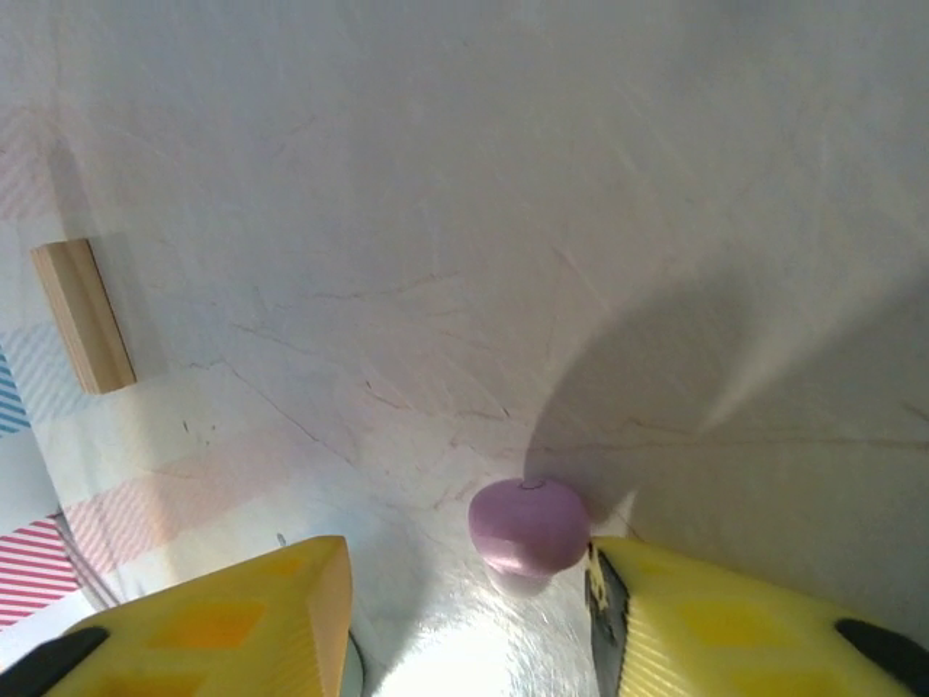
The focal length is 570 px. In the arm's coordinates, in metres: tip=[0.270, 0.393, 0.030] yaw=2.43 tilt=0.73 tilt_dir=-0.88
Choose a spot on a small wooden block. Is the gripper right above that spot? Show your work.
Small wooden block: at (66, 265)
Where the gripper would land: (483, 551)
Gap right in the picture: about -0.200 m
Gap up in the picture: about 0.025 m
Picture right, in the arm's axes = (cos(yaw), sin(yaw)) = (cos(2.43), sin(2.43)) = (-0.757, 0.653)
Picture up, in the arm's axes = (-sin(yaw), cos(yaw)) = (-0.653, -0.757)
Move = gap right * picture right + gap up * picture up = -0.200 * (-0.757, 0.653) + 0.025 * (-0.653, -0.757) = (0.135, -0.150) m
New position = tip + move = (0.270, 0.393) + (0.135, -0.150) = (0.405, 0.243) m
Length of the move = sqrt(0.135^2 + (-0.150)^2) = 0.202 m
Lined up (within 0.02 m)? 0.202 >= 0.02, so no
